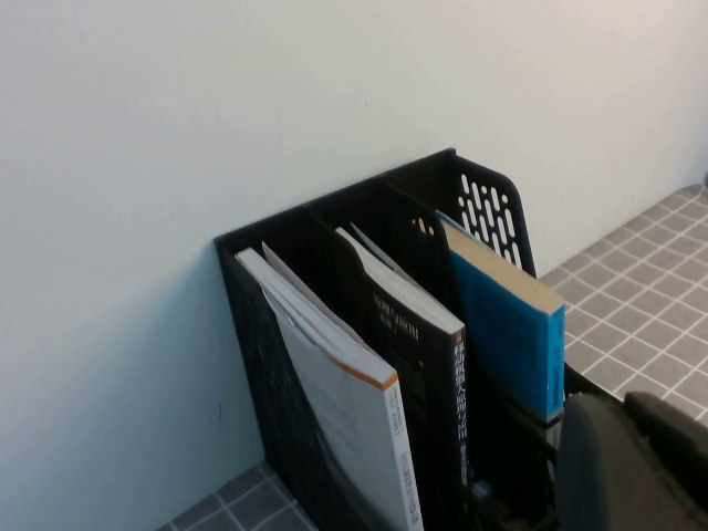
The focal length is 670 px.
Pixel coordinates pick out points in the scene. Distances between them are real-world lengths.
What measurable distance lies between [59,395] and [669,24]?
80.3 centimetres

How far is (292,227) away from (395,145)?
13.4 centimetres

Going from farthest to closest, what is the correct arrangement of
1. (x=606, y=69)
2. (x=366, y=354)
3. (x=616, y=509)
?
(x=606, y=69)
(x=366, y=354)
(x=616, y=509)

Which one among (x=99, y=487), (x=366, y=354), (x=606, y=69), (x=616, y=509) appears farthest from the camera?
(x=606, y=69)

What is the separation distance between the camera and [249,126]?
0.511 metres

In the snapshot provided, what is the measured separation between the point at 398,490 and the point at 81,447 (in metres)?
0.255

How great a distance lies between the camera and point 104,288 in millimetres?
485

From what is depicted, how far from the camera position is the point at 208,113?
1.591 ft

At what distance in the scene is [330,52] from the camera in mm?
529

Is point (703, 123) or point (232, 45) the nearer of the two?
point (232, 45)

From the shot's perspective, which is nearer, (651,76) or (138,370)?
(138,370)

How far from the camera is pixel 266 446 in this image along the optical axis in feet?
2.177

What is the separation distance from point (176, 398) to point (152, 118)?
24.4 centimetres

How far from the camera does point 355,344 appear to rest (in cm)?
41.1

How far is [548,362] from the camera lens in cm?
51.4

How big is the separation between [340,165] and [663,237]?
1.950 ft

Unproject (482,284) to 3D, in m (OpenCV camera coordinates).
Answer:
(0.109, 0.009, 0.546)

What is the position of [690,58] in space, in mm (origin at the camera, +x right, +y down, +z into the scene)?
(457, -290, 902)

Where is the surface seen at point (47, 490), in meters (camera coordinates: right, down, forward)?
(-0.236, 0.169, 0.525)

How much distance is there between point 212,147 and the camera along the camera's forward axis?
0.499m

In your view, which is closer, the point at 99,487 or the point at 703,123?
the point at 99,487

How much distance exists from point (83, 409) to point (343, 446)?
0.203 metres

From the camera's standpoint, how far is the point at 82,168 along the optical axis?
439 mm
